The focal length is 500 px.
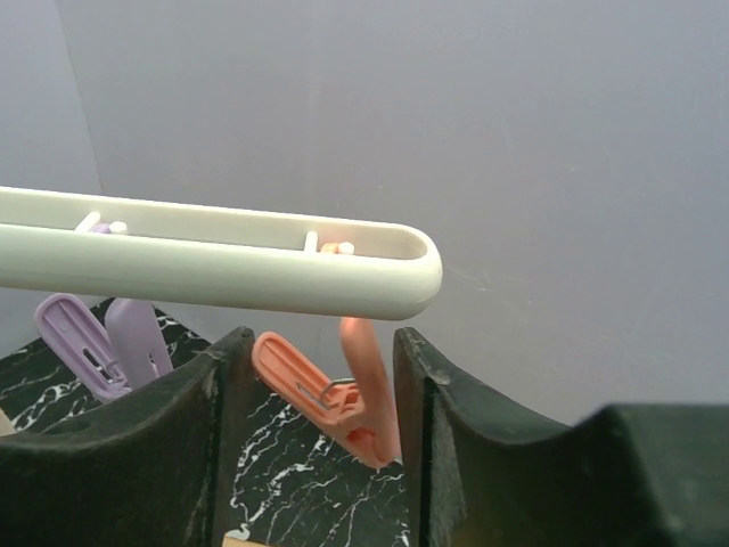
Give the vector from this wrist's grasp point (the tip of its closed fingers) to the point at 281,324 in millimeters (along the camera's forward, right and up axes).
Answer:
(481, -93, -46)

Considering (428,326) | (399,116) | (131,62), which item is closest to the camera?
(399,116)

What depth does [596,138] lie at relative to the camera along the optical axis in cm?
33.9

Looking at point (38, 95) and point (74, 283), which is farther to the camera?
point (38, 95)

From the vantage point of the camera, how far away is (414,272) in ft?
0.385

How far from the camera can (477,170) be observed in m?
0.396

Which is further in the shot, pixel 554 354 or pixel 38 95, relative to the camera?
pixel 38 95

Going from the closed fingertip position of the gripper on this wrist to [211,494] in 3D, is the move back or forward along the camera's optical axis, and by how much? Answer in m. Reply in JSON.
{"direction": "back", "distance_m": 0.056}

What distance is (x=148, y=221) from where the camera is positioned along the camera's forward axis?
0.394ft

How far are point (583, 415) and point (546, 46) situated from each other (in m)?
0.303

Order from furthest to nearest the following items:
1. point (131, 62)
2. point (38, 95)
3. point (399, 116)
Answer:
point (38, 95) → point (131, 62) → point (399, 116)

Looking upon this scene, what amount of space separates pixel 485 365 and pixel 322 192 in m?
0.231

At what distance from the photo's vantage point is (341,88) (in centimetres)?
43.1

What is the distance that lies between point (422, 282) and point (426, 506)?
50 millimetres

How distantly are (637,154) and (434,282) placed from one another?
0.910 feet

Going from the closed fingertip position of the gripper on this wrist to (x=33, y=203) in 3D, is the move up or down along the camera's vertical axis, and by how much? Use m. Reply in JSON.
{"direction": "up", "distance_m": 0.036}

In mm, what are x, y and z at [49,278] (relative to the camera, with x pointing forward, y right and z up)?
(110, -72, -1)

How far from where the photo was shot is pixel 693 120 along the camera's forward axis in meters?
0.305

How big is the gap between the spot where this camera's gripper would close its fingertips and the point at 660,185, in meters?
0.285

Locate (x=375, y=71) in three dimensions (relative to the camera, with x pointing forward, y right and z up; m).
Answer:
(0.407, 0.009, 0.166)

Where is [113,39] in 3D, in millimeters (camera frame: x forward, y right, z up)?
(560, -291, 271)

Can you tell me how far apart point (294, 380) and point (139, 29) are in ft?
1.750

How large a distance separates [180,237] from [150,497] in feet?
0.231

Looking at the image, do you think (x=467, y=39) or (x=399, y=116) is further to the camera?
(x=399, y=116)

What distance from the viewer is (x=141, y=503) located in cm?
6.3

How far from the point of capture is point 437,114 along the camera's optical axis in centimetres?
39.4

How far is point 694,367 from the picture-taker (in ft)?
1.201
